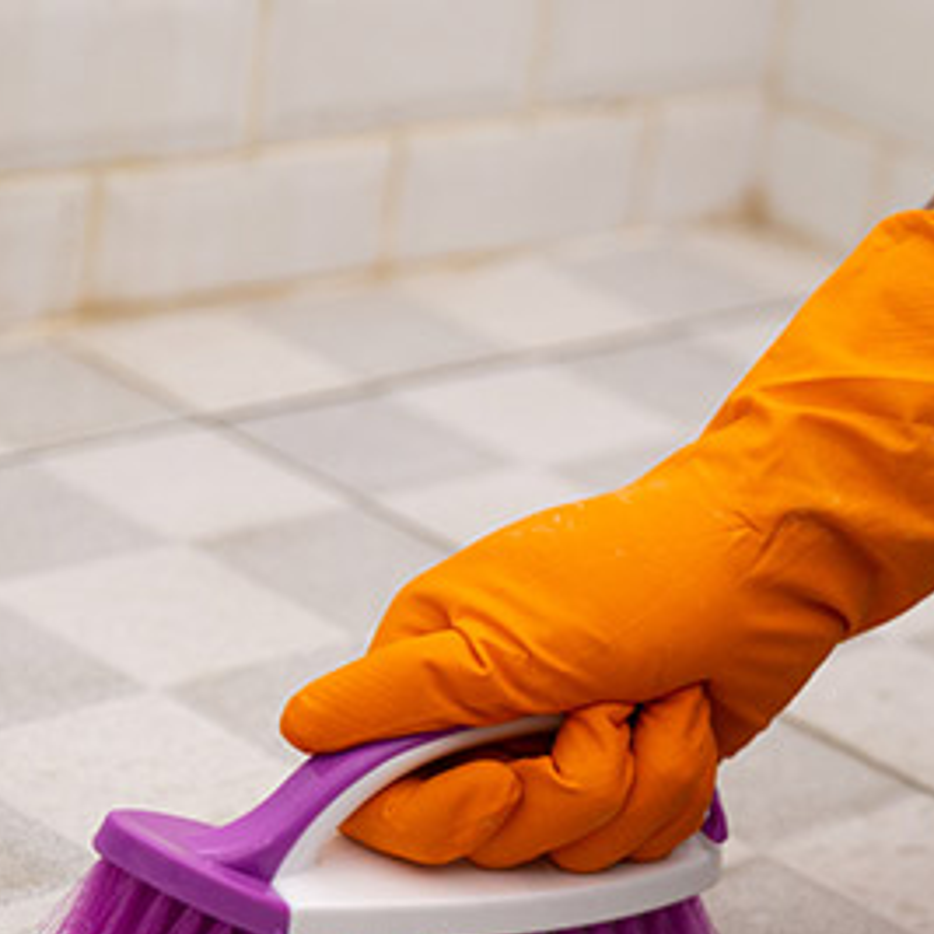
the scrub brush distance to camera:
108 cm
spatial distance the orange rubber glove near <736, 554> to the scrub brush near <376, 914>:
13 cm
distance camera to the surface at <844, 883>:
126 cm
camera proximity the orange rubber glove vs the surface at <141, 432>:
The orange rubber glove
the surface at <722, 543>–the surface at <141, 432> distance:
43 cm
